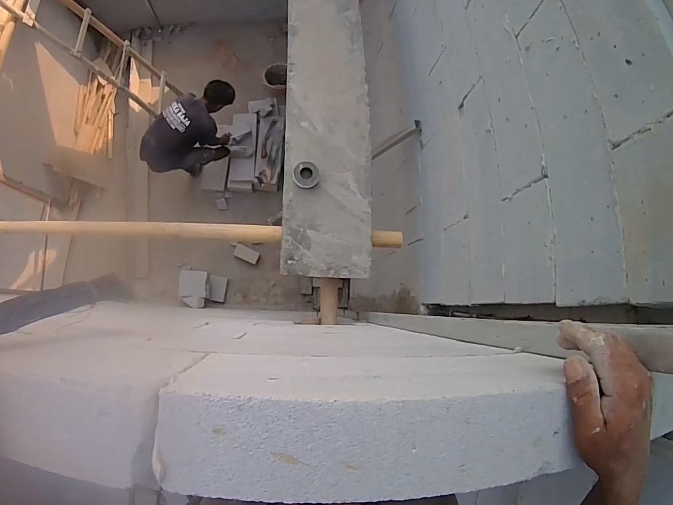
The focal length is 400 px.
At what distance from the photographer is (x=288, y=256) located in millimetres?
1292

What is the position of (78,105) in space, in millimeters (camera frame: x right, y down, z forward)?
(-2473, -1518, 3152)

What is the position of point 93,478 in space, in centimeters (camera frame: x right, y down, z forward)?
(-15.3, 15.2, 19.5)

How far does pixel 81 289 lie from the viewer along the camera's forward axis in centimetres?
40.7

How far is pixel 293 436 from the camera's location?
0.734ft

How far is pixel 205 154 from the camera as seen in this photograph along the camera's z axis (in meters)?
2.648

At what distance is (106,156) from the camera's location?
3.288 meters

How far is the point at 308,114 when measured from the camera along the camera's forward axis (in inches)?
54.90

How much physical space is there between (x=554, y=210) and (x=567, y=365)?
56.8 cm

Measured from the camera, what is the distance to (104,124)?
3.303m

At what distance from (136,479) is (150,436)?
0.113ft

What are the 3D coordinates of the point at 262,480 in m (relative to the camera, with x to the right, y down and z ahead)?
(-0.040, 0.143, 0.218)

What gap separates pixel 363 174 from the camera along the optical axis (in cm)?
137.9

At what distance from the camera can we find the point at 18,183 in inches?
98.09

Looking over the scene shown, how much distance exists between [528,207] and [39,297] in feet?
2.961
